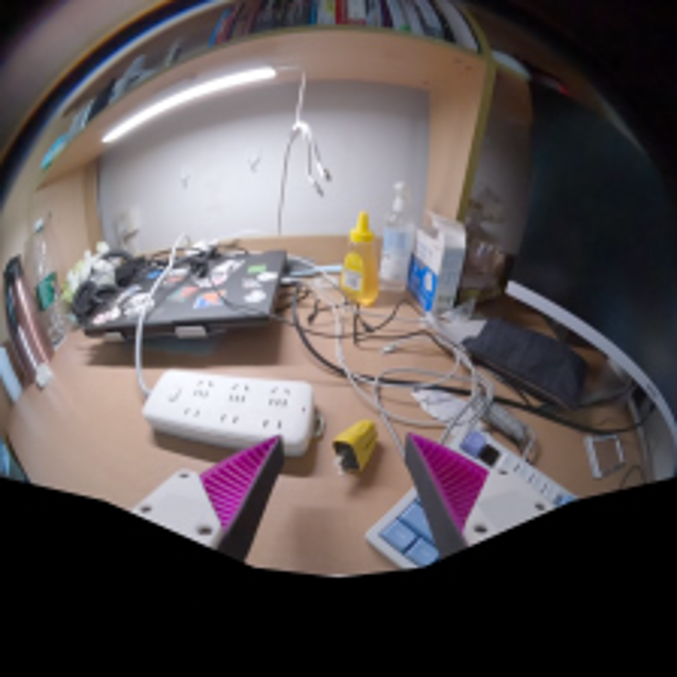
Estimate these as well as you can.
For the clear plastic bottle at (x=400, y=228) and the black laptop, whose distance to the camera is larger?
The clear plastic bottle.
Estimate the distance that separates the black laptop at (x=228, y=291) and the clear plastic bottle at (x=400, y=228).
~300 mm.
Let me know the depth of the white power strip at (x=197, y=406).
~224 mm.
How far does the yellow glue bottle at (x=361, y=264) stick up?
~119 mm.
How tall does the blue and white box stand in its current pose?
~142 mm.
